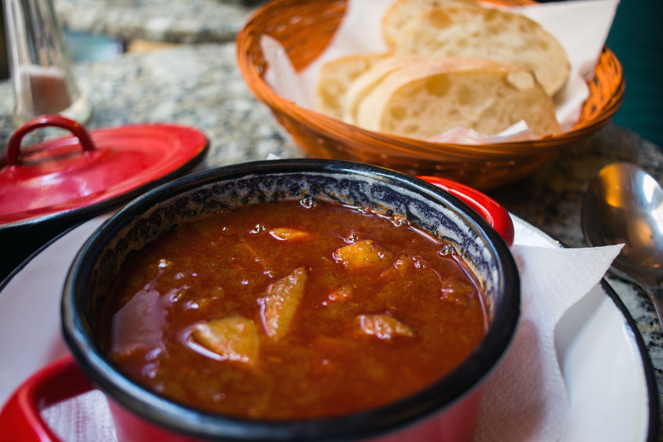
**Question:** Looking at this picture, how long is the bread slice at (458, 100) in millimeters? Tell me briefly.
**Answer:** It's 88 millimeters long.

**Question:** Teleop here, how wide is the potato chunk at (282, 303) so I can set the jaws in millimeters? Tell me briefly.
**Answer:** About 11 millimeters, judging by the image.

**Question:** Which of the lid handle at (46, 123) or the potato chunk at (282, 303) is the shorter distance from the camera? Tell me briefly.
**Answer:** Should be the potato chunk.

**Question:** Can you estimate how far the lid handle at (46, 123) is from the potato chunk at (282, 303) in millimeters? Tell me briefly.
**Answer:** About 146 millimeters apart.

